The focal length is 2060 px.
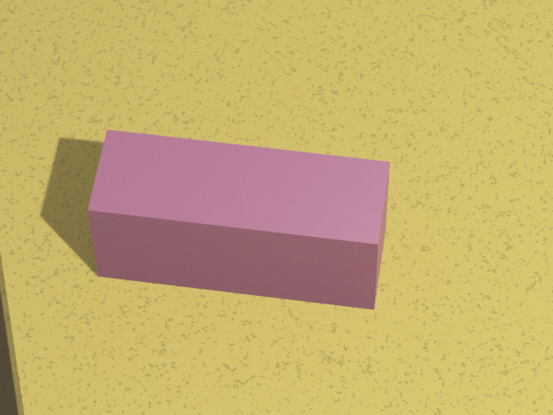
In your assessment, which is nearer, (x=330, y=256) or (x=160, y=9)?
(x=330, y=256)

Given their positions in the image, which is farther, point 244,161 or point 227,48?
point 227,48

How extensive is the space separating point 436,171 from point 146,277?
0.113 m

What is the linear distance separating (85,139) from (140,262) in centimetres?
6.7

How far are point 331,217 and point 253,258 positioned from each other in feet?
0.105

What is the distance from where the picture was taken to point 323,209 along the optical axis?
682 mm

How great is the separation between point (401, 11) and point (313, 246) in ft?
0.454

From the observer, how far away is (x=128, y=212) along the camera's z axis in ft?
2.238

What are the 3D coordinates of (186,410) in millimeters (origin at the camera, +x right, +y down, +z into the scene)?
(-30, 68, 687)

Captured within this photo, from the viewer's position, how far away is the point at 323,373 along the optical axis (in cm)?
69.5

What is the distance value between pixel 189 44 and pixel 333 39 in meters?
0.054

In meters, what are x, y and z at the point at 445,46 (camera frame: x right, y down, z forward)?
(0.063, -0.061, 0.773)

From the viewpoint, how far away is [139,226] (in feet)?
2.252

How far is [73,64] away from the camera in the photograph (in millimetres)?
770

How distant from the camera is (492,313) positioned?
2.320ft

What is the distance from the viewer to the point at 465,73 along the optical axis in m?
0.766

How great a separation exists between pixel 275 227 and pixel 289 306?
0.137 ft

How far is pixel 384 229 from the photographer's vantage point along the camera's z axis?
28.01 inches

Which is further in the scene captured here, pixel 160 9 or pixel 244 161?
pixel 160 9

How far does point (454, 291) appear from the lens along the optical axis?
0.712m

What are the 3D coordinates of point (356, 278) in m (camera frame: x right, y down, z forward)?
(0.027, 0.024, 0.694)
